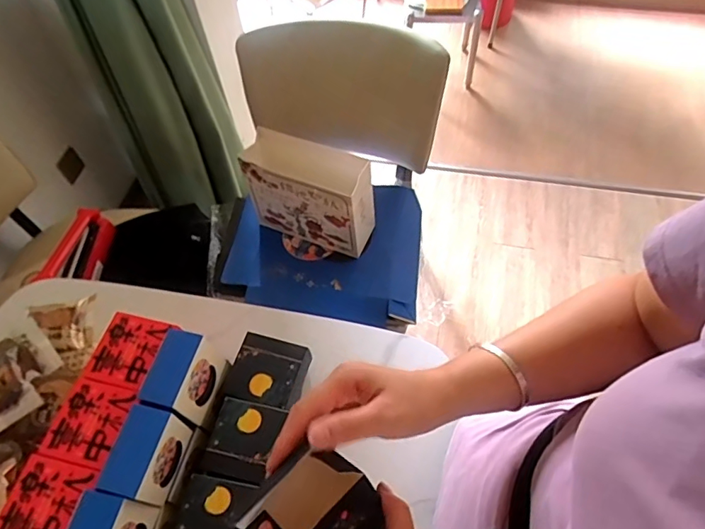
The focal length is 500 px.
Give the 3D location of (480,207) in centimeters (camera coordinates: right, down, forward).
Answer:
(43.8, -19.4, 168.9)

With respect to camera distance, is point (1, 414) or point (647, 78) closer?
point (1, 414)

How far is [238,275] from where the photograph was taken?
1087mm

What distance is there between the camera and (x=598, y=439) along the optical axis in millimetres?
288

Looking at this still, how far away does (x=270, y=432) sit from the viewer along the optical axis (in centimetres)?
58.5

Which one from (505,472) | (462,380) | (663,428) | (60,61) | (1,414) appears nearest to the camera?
(663,428)

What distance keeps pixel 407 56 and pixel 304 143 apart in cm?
28.1

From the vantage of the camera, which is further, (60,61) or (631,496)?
(60,61)

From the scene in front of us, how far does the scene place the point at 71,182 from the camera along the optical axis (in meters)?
1.52

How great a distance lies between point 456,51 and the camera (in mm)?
2079

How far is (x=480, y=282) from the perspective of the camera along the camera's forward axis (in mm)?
1554

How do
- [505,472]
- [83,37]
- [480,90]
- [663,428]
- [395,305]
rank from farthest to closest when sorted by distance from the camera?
1. [480,90]
2. [83,37]
3. [395,305]
4. [505,472]
5. [663,428]

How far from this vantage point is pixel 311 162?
1.01 metres

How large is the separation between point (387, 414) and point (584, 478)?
4.93 inches

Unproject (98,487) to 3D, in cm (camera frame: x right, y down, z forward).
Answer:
(-24.8, 21.8, 48.3)

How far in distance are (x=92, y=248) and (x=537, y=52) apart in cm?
183.9

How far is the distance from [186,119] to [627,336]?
1.29 m

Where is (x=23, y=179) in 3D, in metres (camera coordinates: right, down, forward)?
(-0.789, -0.203, 1.186)

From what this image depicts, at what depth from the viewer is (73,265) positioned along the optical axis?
44.38 inches

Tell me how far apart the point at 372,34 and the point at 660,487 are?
97.4 centimetres

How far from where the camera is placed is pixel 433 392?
1.194ft

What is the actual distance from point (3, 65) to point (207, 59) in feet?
1.72
